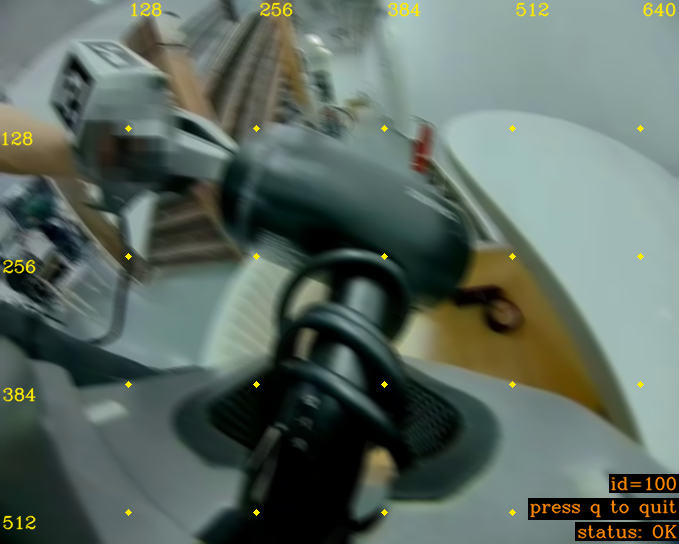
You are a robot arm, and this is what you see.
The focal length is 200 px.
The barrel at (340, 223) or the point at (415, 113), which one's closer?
barrel at (340, 223)
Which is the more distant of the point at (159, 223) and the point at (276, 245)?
point at (159, 223)
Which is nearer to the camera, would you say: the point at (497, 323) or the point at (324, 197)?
point at (324, 197)
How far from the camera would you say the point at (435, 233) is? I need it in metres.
0.088
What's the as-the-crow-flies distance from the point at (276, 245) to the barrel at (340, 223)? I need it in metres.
0.030
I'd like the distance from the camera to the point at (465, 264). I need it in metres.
0.094
